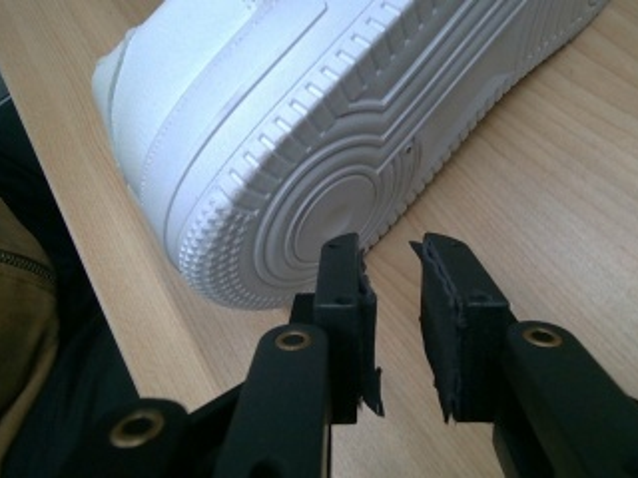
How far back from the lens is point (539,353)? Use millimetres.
Somewhere near 62 mm.
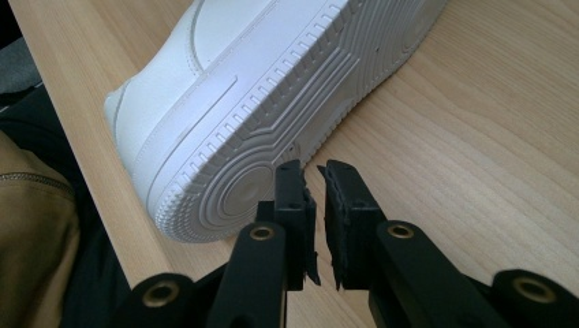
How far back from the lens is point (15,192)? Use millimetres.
Somewhere near 275 mm.
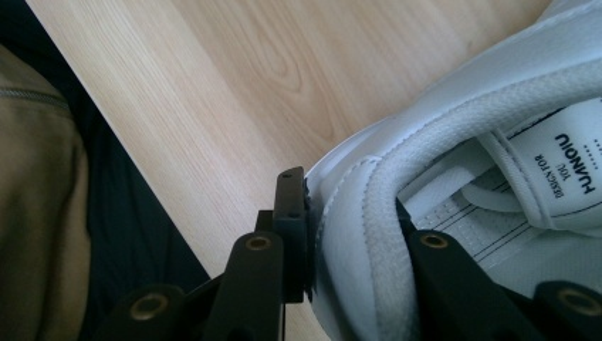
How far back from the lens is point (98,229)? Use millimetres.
Somewhere near 284 mm.
